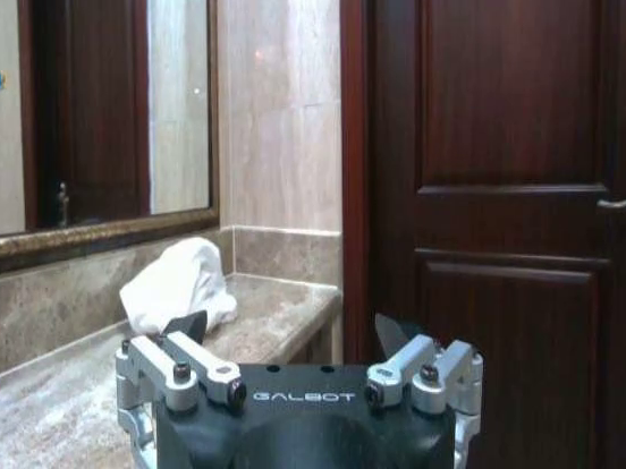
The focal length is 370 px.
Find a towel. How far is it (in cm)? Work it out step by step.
Position in the image: (178, 286)
Endpoints: (125, 309), (224, 276)
Span in pixels = √((224 - 125)² + (309 - 276)²) = 104 px
True span ≈ 22.5 cm
Distance = focal length × true span / span in pixels = 370 × 22.5 / 104 = 80.0 cm
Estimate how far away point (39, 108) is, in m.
1.709
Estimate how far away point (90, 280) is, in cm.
76.4
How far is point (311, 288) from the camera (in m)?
1.080
